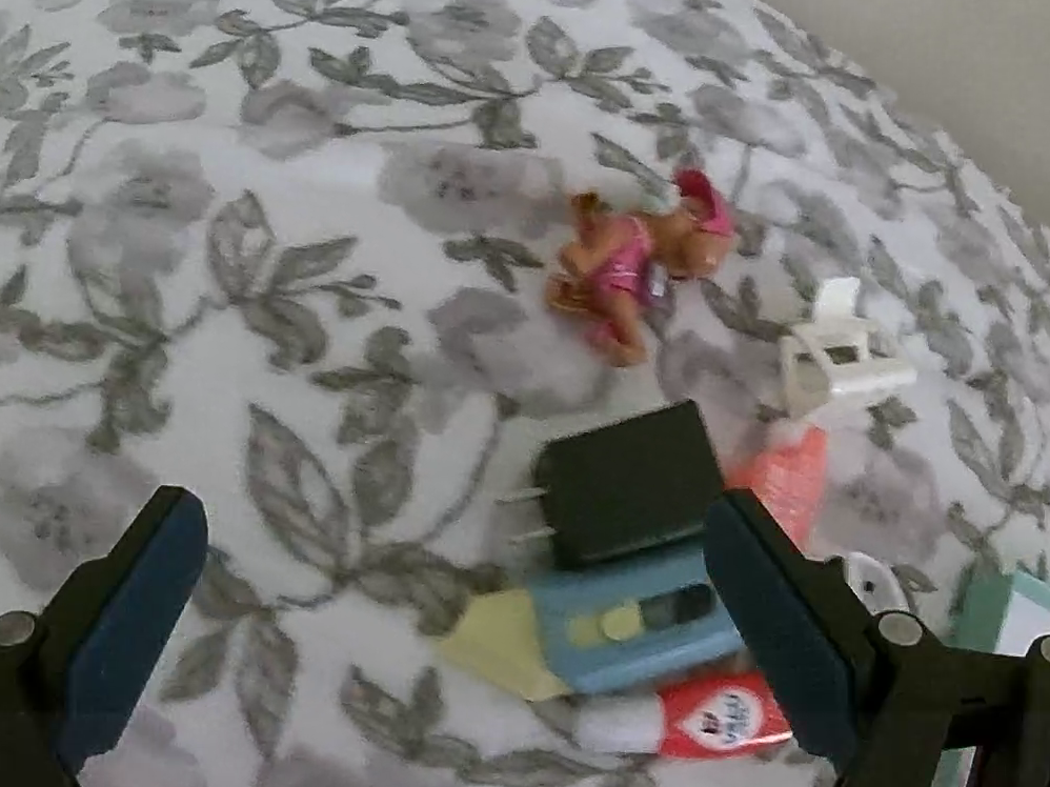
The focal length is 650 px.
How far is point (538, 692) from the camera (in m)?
0.162
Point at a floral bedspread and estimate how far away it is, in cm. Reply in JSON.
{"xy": [187, 164], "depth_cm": 24.8}
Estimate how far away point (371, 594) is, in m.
0.180
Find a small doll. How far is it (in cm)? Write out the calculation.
Pixel: (620, 264)
Edge pixels: (570, 200), (671, 279)
Span in pixels = sqrt((671 - 570)^2 + (279 - 200)^2) = 128 px
Physical span ≈ 4.7 cm
Depth = focal length * physical span / span in pixels = 650 * 4.7 / 128 = 23.9 cm
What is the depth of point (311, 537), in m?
0.186
